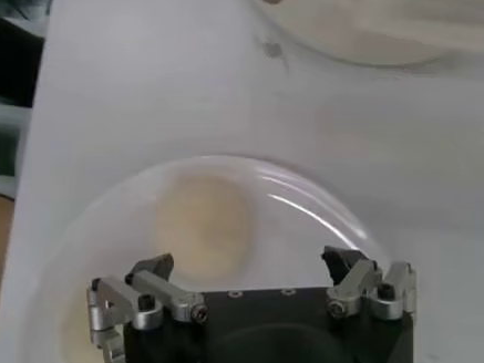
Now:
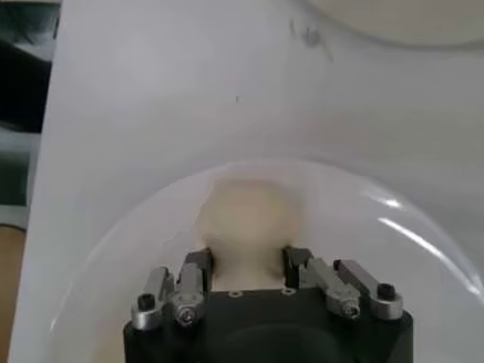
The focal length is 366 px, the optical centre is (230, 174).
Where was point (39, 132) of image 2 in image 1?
[29, 108]
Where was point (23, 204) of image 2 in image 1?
[12, 175]
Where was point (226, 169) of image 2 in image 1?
[187, 165]
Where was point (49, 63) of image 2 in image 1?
[41, 39]
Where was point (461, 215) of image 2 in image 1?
[386, 215]
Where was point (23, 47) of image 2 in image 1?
[16, 21]
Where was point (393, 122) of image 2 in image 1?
[337, 131]
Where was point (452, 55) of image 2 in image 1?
[395, 75]
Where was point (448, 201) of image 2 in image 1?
[376, 203]
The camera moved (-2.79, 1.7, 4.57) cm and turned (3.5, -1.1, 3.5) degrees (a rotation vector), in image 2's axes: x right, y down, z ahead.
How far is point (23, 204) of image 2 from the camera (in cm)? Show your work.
Match in image 1: (12, 175)
Lens distortion: small
With the camera's turn undone = (12, 175) rotated by (-3.5, 1.1, -3.5) degrees = (22, 210)
Disparity in y = 210 − 204 = 6 px, too small to triangulate
Estimated depth ≈ 79.7 cm
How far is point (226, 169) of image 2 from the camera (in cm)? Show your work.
Match in image 1: (187, 165)
Lens distortion: small
With the camera's turn undone = (187, 165) rotated by (-3.5, 1.1, -3.5) degrees = (194, 190)
Disparity in x = 194 − 226 = -32 px
Pixels from centre = 194 − 230 = -36 px
Depth = (focal length × move right − pixels from centre × move ahead) / disparity = (366 × (-2.79) − (-36) × 4.57) / (-32) = (-1021.14 − (-164.52)) / (-32) = -856.62 / (-32) = 26.8 cm
